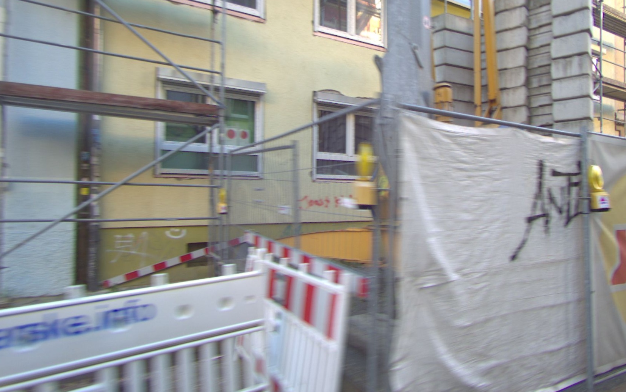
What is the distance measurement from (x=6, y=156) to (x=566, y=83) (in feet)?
24.6

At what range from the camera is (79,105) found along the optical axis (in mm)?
5190

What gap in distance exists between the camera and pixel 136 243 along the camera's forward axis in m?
5.86

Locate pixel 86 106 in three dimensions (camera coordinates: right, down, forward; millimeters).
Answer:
(-3112, -1187, 5237)

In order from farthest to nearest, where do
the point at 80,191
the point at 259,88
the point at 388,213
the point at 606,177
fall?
1. the point at 259,88
2. the point at 80,191
3. the point at 606,177
4. the point at 388,213

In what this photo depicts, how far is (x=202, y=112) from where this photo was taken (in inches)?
212

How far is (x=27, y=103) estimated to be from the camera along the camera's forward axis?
508cm

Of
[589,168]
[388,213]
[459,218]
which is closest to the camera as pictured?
[388,213]

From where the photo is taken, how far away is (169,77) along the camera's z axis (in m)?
6.04

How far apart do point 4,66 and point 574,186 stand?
21.6ft

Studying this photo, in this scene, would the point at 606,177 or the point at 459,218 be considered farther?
the point at 606,177

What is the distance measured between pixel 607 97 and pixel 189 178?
13675 mm

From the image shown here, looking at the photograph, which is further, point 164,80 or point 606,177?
point 164,80

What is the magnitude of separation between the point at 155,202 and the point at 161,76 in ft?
6.31

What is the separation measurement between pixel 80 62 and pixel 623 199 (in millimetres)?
6730

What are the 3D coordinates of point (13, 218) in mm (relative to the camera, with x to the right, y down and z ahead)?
(-3936, 281, 5085)

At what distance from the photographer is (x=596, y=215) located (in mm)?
2848

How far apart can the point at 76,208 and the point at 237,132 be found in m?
2.69

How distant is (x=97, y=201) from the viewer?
223 inches

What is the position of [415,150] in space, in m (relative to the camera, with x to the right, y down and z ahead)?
(0.58, -0.25, 2.06)

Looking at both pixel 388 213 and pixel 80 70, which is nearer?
pixel 388 213

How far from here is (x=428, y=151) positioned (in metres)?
2.09

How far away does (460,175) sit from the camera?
2.21 metres
